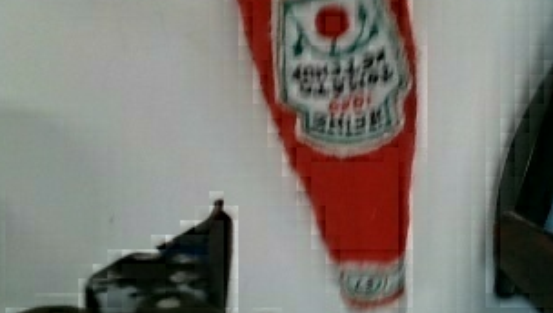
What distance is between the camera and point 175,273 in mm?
117

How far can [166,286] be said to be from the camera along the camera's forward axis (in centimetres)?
11.2

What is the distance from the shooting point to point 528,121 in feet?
1.062

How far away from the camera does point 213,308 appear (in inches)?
3.98

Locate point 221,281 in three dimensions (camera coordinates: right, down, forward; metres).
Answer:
(-0.012, 0.026, 0.119)

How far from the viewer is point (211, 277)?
0.116 metres

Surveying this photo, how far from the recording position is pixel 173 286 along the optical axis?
112 mm

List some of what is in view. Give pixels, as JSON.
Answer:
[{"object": "ketchup", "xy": [337, 86]}]

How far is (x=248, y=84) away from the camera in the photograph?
1.045ft

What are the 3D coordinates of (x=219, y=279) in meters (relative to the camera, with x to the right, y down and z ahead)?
(-0.012, 0.026, 0.118)

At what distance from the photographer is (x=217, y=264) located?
0.403 feet
